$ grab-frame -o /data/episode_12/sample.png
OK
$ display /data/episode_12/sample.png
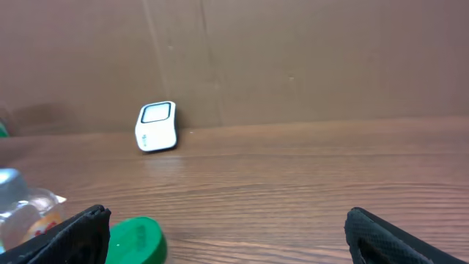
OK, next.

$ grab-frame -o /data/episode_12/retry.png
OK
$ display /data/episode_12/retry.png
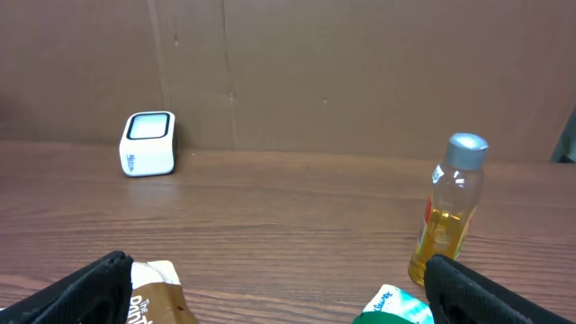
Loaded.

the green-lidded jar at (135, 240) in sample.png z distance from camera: 8.8 inches
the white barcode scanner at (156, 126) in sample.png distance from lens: 21.3 inches
